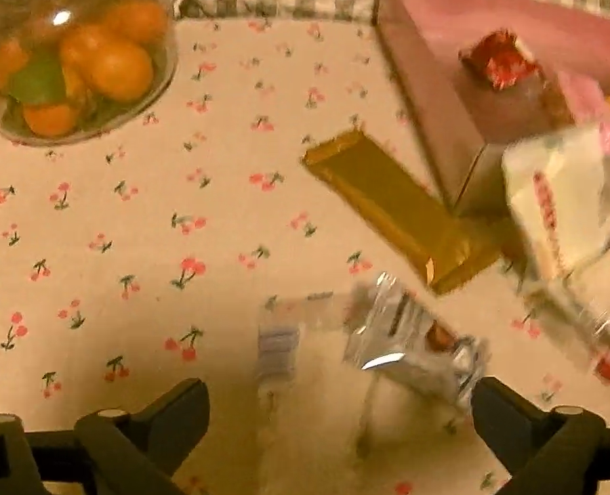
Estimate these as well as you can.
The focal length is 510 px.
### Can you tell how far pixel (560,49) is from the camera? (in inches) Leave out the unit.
15.2

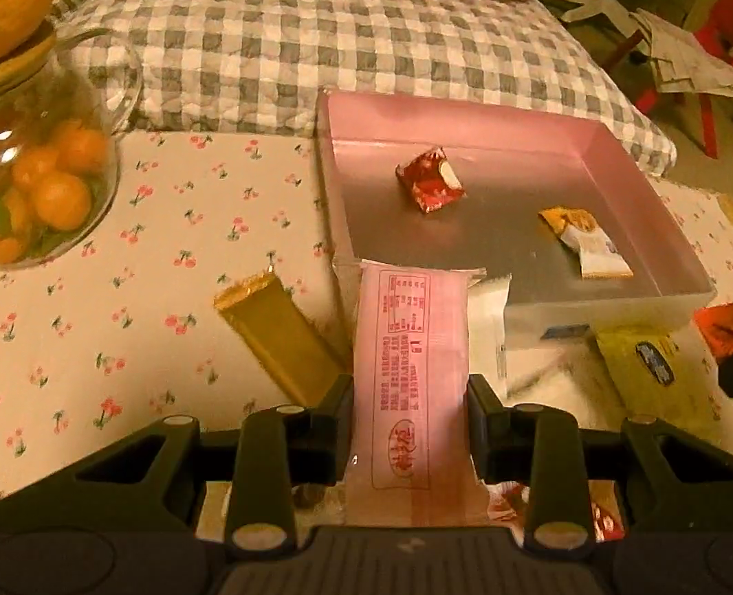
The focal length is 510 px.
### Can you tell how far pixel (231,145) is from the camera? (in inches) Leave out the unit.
14.6

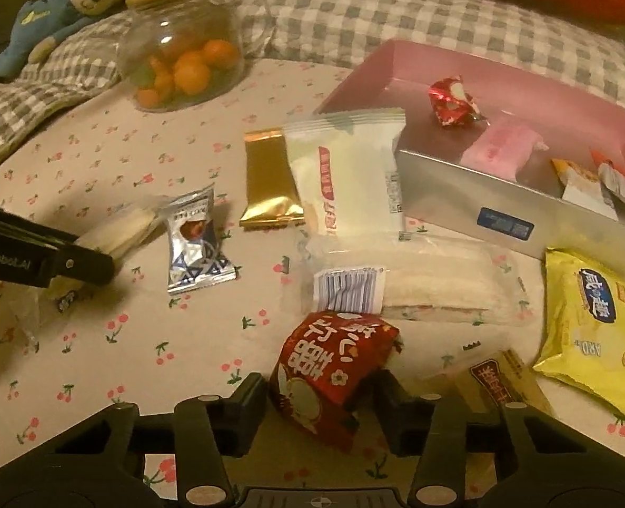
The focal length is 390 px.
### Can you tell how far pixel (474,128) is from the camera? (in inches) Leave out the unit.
11.9

